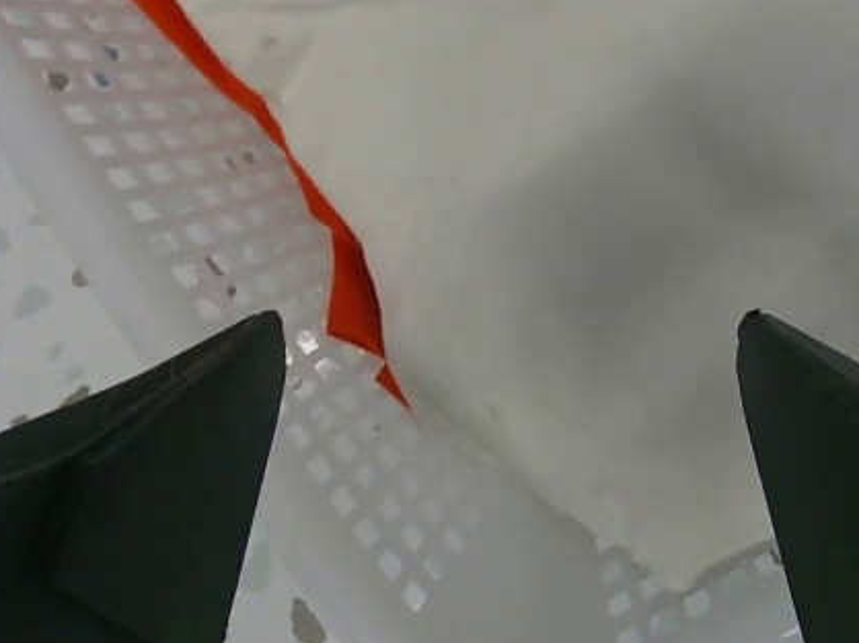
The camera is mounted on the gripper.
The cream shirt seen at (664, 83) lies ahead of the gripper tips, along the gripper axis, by 69 mm.
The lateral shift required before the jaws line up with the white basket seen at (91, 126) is 110 mm to the left.
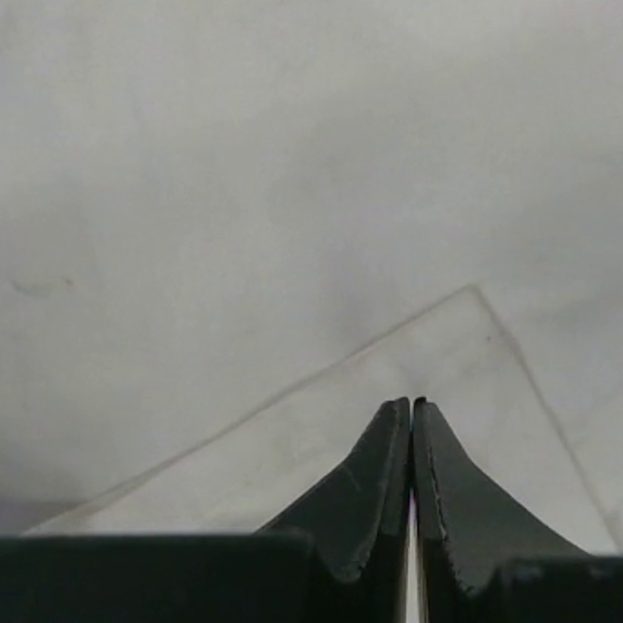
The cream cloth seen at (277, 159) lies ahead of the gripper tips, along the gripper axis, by 72 mm.
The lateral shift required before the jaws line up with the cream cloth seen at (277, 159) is 35 mm to the left.
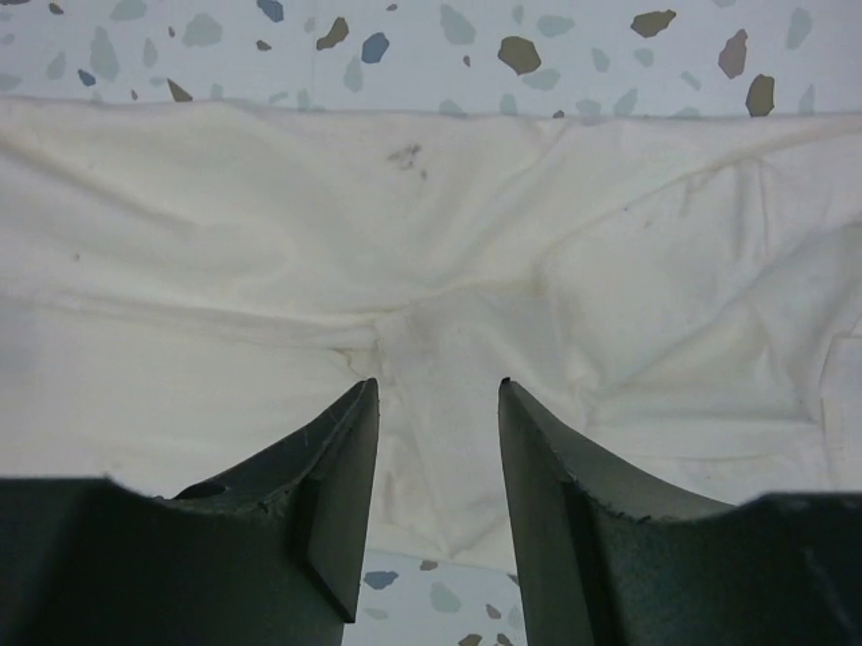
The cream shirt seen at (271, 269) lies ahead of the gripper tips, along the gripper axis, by 122 mm.
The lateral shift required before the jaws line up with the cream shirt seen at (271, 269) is 89 mm to the left.
